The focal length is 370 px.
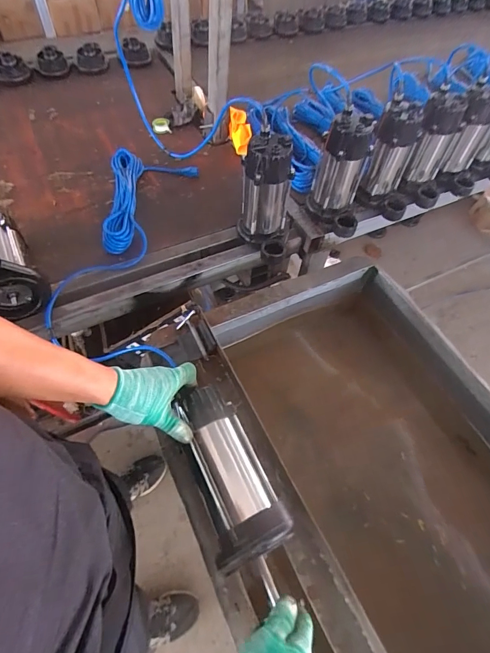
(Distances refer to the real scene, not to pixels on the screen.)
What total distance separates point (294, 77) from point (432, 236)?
1147mm

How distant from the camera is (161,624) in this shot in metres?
1.06

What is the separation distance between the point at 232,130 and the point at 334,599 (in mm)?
1076

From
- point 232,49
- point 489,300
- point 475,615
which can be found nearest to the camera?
point 475,615

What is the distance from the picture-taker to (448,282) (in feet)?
5.73

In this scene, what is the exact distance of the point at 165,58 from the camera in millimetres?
1291

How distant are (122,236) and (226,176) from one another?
35.5 centimetres

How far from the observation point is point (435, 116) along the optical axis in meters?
0.80

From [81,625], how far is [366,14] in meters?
2.11

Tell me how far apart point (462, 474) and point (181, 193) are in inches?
36.40

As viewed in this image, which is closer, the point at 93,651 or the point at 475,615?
the point at 93,651

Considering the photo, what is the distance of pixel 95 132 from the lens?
1019 millimetres

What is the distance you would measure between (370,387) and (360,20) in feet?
5.21

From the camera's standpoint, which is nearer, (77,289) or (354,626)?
(354,626)

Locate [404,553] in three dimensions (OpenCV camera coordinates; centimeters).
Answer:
(29.7, 42.2, 71.1)

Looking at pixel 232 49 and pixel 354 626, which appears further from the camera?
pixel 232 49

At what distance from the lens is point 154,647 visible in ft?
3.46

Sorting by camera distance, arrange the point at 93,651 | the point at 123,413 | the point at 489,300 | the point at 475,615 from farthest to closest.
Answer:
the point at 489,300
the point at 475,615
the point at 123,413
the point at 93,651

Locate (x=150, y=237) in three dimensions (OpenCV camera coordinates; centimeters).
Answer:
(-22.3, -21.2, 85.9)

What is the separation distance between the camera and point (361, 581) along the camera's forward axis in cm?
67.7

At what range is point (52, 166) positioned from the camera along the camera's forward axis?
98.6cm

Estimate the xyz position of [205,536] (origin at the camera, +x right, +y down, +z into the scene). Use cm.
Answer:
(-5.8, 30.2, 55.0)

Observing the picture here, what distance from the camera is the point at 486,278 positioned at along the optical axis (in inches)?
72.24
